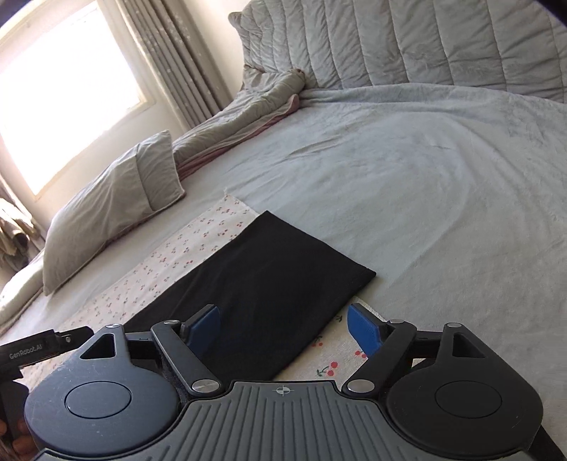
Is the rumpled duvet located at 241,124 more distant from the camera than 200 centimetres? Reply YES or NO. NO
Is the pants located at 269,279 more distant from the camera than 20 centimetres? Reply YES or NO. YES
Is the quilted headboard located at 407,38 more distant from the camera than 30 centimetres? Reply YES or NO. YES
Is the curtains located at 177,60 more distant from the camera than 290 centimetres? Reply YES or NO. NO
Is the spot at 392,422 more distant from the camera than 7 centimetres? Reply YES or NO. NO
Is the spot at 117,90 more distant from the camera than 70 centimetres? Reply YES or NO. YES
